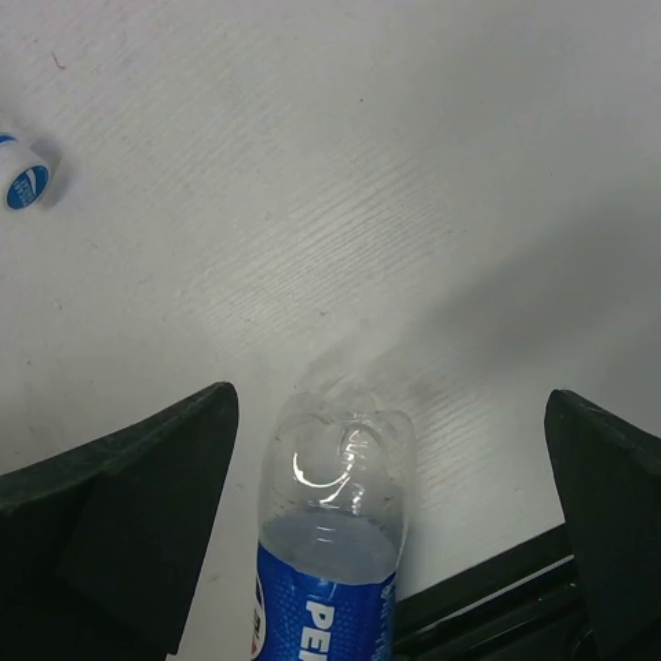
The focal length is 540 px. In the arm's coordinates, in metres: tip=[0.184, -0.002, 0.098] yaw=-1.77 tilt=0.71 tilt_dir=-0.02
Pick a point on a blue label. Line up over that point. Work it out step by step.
Blue label: pixel (311, 618)
Where the gripper would land: (428, 333)
Error right in the image ≈ -0.041 m
Error up in the image ≈ -0.111 m
Image right, in the arm's axes = (cos(yaw), sin(yaw)) = (cos(-1.77), sin(-1.77)) = (-0.198, -0.980)
Image up, in the arm's axes = (-sin(yaw), cos(yaw)) = (0.980, -0.198)
Move = error right × image right + error up × image up = -0.041 × (-0.198, -0.980) + (-0.111) × (0.980, -0.198) = (-0.101, 0.062) m
New position = tip + move = (0.184, -0.002) + (-0.101, 0.062) = (0.083, 0.060) m
Distance to move = √((-0.101)² + 0.062²) = 0.119 m
Lined up to begin with (within 0.02 m)? 0.119 ≥ 0.02, so no
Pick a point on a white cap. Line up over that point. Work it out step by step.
White cap: pixel (2, 171)
Where the gripper would land: (428, 333)
Error right in the image ≈ -0.189 m
Error up in the image ≈ 0.071 m
Image right, in the arm's axes = (cos(yaw), sin(yaw)) = (cos(-1.77), sin(-1.77)) = (-0.198, -0.980)
Image up, in the arm's axes = (-sin(yaw), cos(yaw)) = (0.980, -0.198)
Move = error right × image right + error up × image up = -0.189 × (-0.198, -0.980) + 0.071 × (0.980, -0.198) = (0.107, 0.171) m
New position = tip + move = (0.184, -0.002) + (0.107, 0.171) = (0.291, 0.169) m
Distance to move = √(0.107² + 0.171²) = 0.202 m
Lined up to begin with (within 0.02 m)? 0.202 ≥ 0.02, so no
